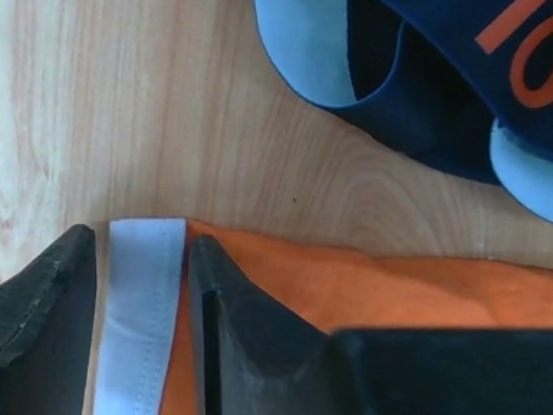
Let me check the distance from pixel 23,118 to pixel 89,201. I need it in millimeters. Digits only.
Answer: 26
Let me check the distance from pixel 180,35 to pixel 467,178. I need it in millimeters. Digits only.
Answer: 76
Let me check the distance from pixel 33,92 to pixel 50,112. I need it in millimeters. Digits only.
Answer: 6
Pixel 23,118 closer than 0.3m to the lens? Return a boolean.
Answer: true
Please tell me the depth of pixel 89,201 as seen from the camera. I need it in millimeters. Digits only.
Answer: 147
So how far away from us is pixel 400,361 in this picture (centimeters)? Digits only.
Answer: 3.6
